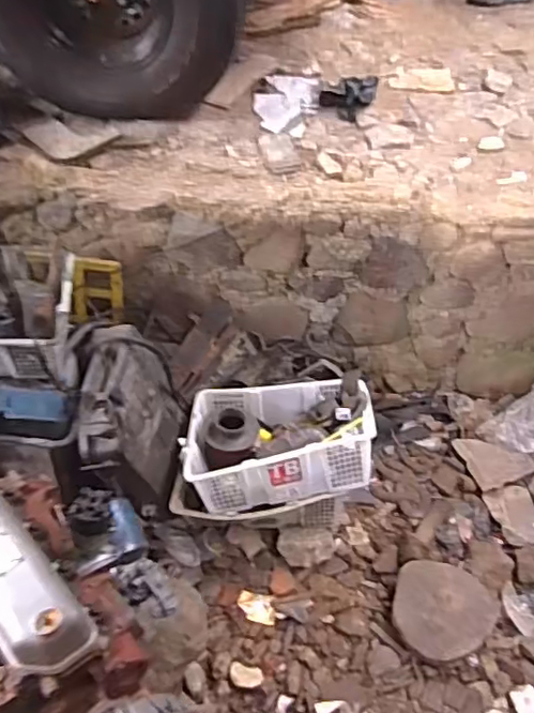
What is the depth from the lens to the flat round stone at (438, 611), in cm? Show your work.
Opposite edges: (391, 611), (499, 611)
True size across the view ≈ 28.1 cm
Size in pixels = 499 - 391 = 108 px
Focal length ≈ 620 px
Depth = focal length × true size / size in pixels = 620 × 28.1 / 108 = 161.3 cm
